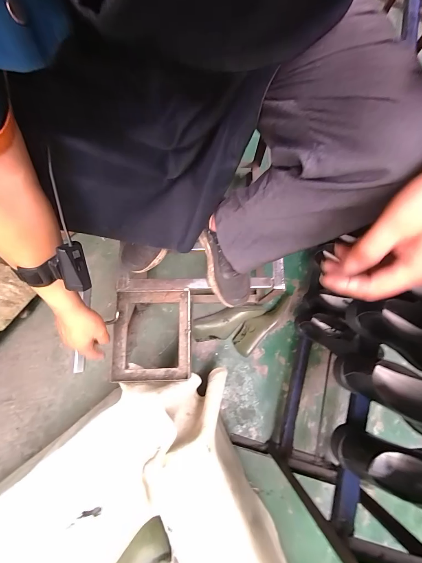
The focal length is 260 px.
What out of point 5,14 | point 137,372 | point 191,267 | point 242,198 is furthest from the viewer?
point 191,267

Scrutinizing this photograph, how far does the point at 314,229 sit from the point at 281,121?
150mm

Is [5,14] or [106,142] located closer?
[5,14]

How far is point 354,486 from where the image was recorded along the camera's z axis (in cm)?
48.4

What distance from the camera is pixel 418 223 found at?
19.9cm

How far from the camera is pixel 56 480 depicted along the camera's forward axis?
0.500 meters

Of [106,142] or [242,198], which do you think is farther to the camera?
[242,198]

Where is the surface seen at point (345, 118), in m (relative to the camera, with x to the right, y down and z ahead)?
(0.141, -0.171, 0.271)

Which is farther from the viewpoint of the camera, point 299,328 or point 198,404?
point 299,328

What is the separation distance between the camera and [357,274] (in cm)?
23.9

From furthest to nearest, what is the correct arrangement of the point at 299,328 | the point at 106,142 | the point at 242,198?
the point at 299,328 > the point at 242,198 > the point at 106,142

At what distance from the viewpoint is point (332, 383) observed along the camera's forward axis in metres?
0.904

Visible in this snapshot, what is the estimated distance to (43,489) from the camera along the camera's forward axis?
0.493 metres

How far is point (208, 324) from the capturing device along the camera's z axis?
0.843 m

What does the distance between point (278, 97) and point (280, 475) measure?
3.240ft

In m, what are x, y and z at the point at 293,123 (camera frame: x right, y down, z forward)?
(0.104, -0.201, 0.327)

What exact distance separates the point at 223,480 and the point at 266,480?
40.5cm

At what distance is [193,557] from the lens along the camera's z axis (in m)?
0.476

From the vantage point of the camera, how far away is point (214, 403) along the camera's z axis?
61.8 cm

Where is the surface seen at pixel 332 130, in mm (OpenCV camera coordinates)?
(132, -164, 279)

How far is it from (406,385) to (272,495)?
597 mm

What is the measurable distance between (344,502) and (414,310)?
1.240 ft

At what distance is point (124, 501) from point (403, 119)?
704mm
